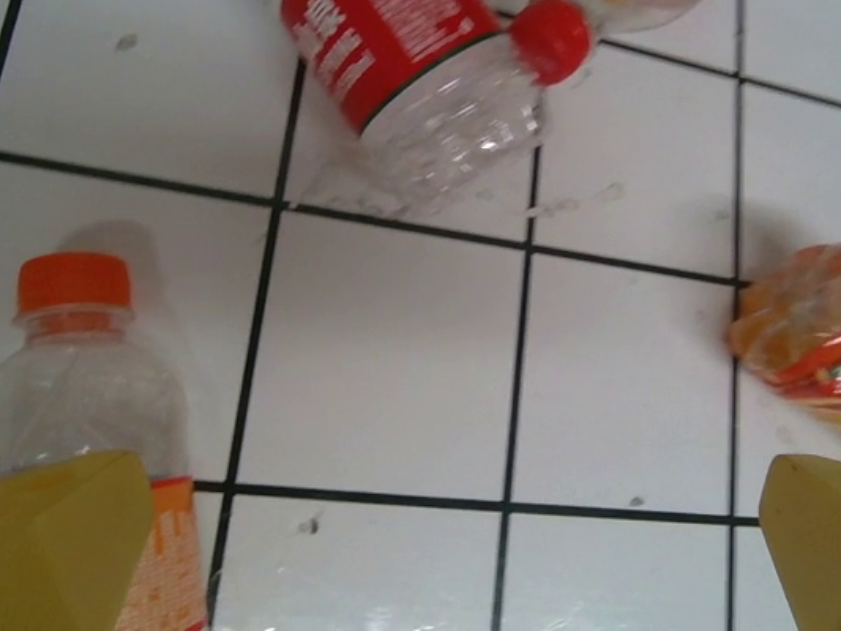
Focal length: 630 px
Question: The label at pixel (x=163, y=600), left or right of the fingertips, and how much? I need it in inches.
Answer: 2.8 in left, more or less.

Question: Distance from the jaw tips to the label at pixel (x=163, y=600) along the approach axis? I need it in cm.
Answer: About 3.0 cm, forward only.

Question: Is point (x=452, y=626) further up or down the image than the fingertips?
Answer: In the image, point (x=452, y=626) appears further down.

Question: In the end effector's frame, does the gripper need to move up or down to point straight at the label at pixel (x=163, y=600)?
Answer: Shift down.

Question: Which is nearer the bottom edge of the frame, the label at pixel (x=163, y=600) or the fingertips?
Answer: The label at pixel (x=163, y=600) is nearer the bottom of the frame than the fingertips.

